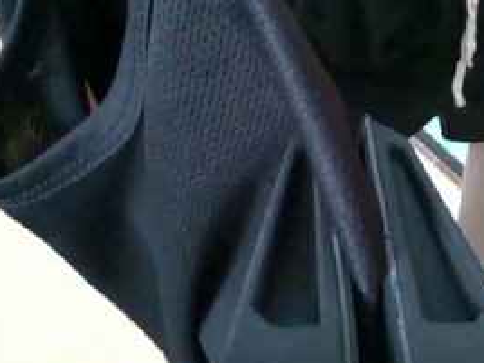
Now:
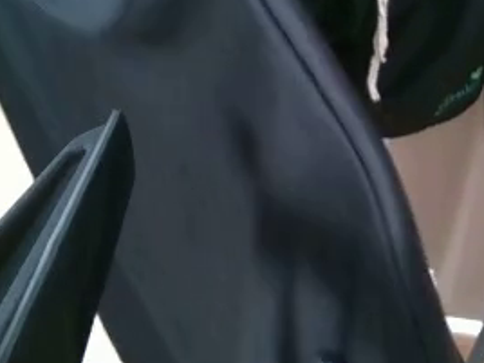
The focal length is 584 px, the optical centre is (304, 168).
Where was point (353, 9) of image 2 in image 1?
[440, 12]
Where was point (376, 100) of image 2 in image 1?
[461, 105]
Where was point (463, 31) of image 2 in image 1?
out of view
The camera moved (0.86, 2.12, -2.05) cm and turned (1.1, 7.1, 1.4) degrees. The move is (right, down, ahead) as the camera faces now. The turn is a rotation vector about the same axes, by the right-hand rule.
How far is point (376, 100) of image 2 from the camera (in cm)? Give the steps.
Match in image 1: (461, 105)
Lens distortion: small
Corrected for the turn = (461, 105) rotated by (-1.1, -7.1, -1.4) degrees = (384, 115)
Disparity in y = 115 - 100 = 15 px
Pixels from centre = 115 - 168 = -53 px
Depth = (focal length * move down - pixels from centre * move ahead) / disparity = (584 * 2.12 - (-53) * (-2.05)) / 15 = (1238.08 - 108.65) / 15 = 1129.43 / 15 = 75.3 cm
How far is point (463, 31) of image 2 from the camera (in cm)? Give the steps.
Match in image 1: out of view, so can't triangulate
Depth by eye ~ 74.5 cm
